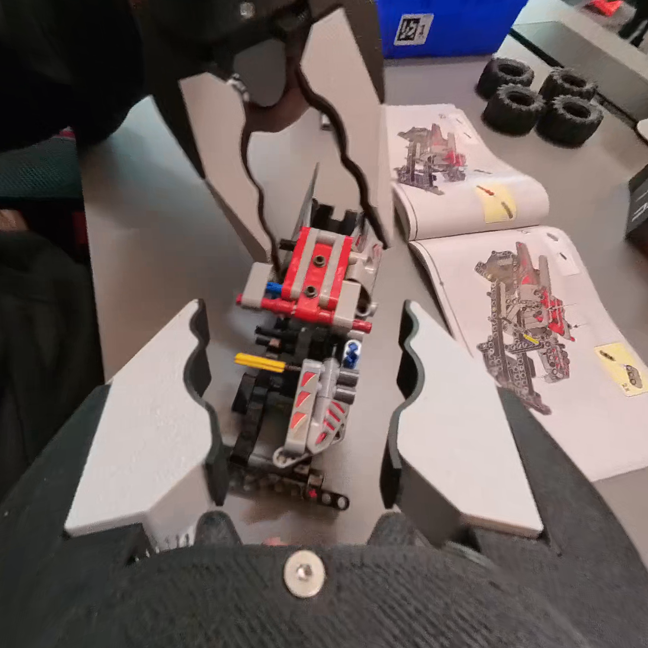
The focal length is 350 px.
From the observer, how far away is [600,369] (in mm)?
254

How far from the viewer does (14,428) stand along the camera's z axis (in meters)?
0.17

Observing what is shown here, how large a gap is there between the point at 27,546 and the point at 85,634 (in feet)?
0.07

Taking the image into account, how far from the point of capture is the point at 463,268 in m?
0.28

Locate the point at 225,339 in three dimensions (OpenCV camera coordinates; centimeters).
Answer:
(-6.7, 1.0, 23.0)

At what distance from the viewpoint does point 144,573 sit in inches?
1.86

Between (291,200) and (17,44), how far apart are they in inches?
8.09

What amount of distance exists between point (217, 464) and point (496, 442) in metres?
0.06

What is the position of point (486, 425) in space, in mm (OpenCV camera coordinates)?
(36, 23, 80)

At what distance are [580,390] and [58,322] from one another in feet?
1.17

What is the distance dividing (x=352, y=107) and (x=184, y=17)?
0.255ft

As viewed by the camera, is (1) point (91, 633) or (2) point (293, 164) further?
(2) point (293, 164)

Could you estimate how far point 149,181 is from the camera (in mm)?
294

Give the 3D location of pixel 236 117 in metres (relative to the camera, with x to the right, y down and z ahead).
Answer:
(-0.040, -0.094, 0.157)

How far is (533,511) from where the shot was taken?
0.06m

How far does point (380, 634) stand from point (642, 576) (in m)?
0.04

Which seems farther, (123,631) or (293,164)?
(293,164)

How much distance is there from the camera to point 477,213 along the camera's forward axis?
0.30 m

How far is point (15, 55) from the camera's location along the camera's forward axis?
225 millimetres

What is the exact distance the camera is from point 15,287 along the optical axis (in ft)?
0.75
